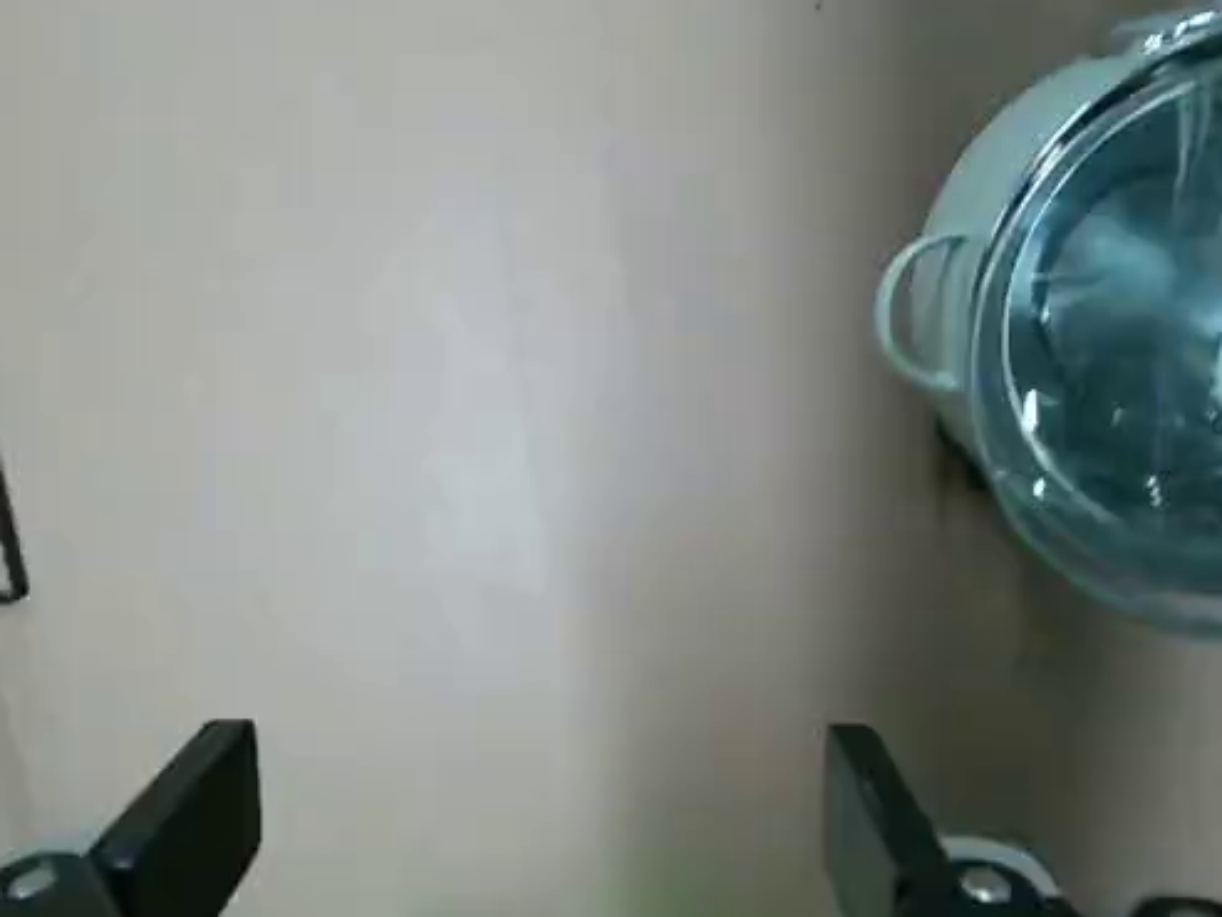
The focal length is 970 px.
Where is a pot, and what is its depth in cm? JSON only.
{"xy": [1181, 425], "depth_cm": 47.2}
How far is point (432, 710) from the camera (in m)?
0.636
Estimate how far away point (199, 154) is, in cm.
56.3
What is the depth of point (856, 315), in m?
0.537
